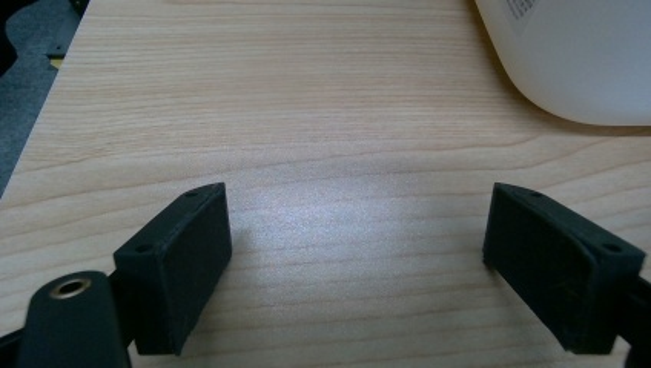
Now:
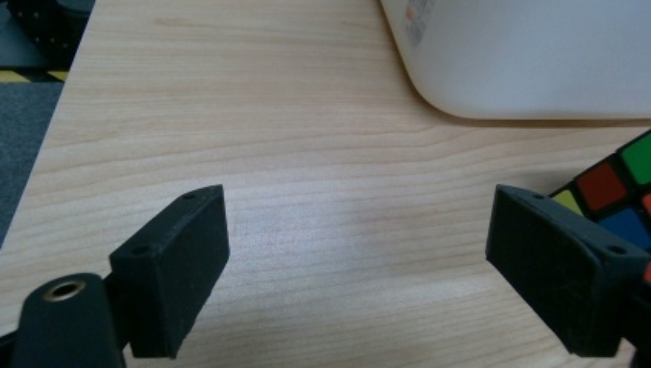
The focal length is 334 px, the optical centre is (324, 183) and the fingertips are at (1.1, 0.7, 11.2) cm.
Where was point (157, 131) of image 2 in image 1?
[154, 147]
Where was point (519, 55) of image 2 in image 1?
out of view
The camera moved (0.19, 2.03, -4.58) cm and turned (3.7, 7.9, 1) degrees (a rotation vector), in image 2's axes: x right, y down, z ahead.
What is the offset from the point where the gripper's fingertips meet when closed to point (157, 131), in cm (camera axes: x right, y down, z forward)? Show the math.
Match in image 1: (154, 147)
Lens distortion: small
Without the rotation = (154, 147) rotated by (-3.7, -7.9, -1) degrees = (92, 170)
Parallax in x = 92 - 157 = -65 px
Pixels from centre = 92 - 324 = -232 px
Depth = (focal length × move right - pixels from centre × move ahead) / parallax = (334 × 0.19 - (-232) × (-4.58)) / (-65) = (63.46 - 1062.56) / (-65) = -999.1 / (-65) = 15.4 cm
Right of the camera = (x - centre x) × depth / focal length = (157 - 324) × 15.4 / 334 = -7.7 cm
Down from the camera = (y - centre y) × depth / focal length = (131 - 183) × 15.4 / 334 = -2.4 cm
From the fingertips = (right, down, depth) - fingertips = (-7.7, -2.4, 15.4) - (1.1, 0.7, 11.2) = (-8.8, -3.1, 4.2) cm
Between the fingers? no
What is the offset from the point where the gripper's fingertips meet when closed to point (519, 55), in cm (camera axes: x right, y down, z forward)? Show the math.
Match in image 1: out of view, so can't triangulate
Estimated depth ≈ 13.6 cm
Right of the camera ≈ 8.1 cm
Down from the camera ≈ -5.3 cm
From the fingertips = (right, down, depth) - fingertips = (8.1, -5.3, 13.6) - (1.1, 0.7, 11.2) = (7.0, -6.0, 2.4) cm
Between the fingers? no
